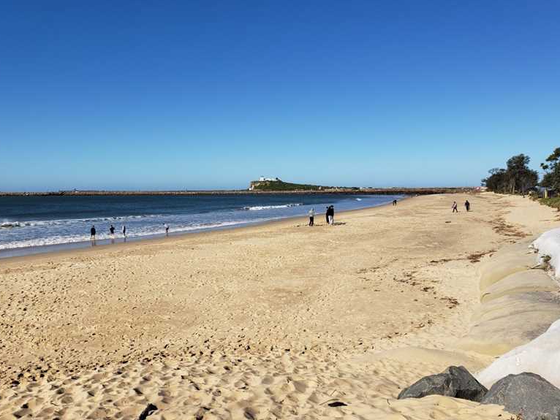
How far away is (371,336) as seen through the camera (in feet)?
27.4

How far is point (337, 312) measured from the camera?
10.1 meters

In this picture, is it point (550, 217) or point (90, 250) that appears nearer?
point (90, 250)

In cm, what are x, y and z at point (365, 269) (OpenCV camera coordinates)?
(349, 242, 1496)

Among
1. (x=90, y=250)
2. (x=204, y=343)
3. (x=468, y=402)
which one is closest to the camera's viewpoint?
(x=468, y=402)

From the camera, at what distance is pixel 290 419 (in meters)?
4.58

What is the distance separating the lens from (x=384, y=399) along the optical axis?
5.10 m

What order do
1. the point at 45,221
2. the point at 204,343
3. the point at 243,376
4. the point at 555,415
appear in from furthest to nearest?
1. the point at 45,221
2. the point at 204,343
3. the point at 243,376
4. the point at 555,415

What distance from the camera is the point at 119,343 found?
823 centimetres

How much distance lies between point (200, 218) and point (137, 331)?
38.7 metres

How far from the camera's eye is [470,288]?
11.7 meters

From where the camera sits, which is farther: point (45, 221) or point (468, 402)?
point (45, 221)

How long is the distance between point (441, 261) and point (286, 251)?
7.45 m

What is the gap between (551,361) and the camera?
4733mm

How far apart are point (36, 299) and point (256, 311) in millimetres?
6922

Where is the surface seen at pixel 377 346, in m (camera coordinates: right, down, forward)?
(2.06, 2.90, 7.78)

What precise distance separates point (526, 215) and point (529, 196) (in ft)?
111

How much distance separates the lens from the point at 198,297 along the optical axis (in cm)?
1165

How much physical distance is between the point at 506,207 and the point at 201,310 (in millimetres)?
47671

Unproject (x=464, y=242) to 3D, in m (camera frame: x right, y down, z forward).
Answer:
(10.41, 1.83, 20.77)

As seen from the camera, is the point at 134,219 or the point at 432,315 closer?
the point at 432,315

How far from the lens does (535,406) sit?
3843 millimetres

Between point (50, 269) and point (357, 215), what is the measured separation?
32.2 meters
